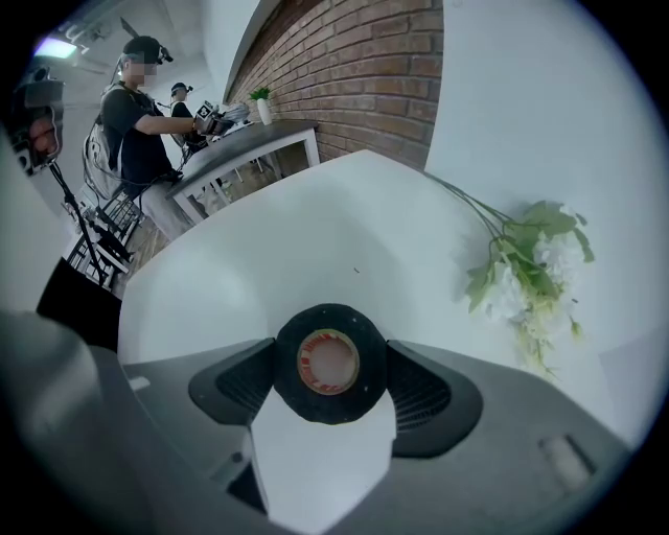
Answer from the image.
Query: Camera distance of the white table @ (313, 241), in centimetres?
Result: 16.7 centimetres
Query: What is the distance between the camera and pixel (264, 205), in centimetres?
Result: 22.0 centimetres
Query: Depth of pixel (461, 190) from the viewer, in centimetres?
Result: 17.1 centimetres
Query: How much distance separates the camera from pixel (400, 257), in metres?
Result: 0.139 metres
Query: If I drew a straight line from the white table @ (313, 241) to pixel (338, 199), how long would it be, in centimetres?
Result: 7.8 centimetres
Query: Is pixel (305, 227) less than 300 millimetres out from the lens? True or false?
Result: True
